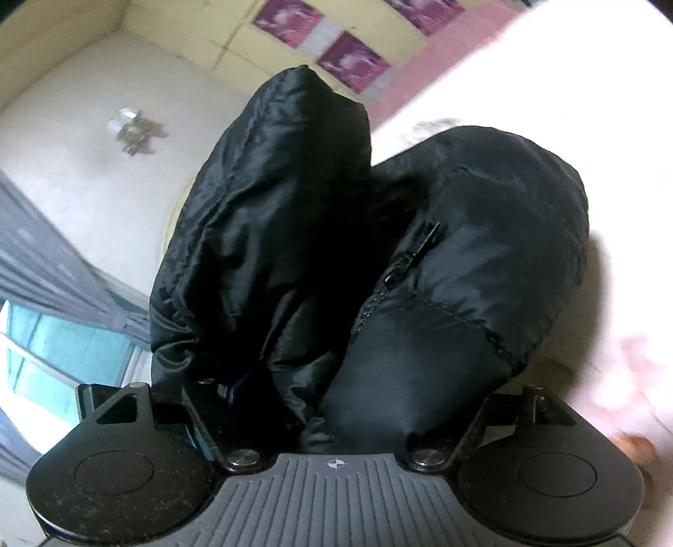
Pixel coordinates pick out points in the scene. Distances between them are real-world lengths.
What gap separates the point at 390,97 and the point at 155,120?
62.65 inches

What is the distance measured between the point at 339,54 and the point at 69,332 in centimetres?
257.2

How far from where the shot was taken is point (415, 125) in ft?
1.427

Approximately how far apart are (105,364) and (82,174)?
1112 mm

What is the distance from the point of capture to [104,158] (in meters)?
1.404

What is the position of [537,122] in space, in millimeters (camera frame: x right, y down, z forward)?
(183, -157, 214)

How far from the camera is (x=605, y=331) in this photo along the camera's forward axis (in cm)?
11.8

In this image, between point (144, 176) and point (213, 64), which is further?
point (213, 64)

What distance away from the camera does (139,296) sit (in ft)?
4.544

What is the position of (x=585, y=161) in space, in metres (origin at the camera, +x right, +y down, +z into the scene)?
(0.179, -0.095, 0.160)

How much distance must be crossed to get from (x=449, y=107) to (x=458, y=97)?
0.021m

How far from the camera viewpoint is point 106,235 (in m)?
1.343

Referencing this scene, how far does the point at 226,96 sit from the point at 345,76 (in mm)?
996

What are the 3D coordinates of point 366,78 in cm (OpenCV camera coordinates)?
(22.3, -168.6, 205.1)

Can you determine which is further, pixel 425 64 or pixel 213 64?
pixel 213 64

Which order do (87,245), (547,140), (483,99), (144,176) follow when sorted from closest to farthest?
(547,140)
(483,99)
(87,245)
(144,176)

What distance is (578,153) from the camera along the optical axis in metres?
0.166

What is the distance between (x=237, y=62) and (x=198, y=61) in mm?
383

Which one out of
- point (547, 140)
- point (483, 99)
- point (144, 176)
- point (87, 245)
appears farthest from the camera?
point (144, 176)

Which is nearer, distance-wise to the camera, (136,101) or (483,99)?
(483,99)

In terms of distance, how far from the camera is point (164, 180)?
1.651 metres

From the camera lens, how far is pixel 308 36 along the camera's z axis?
5.891ft

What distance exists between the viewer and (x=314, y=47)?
6.147 feet
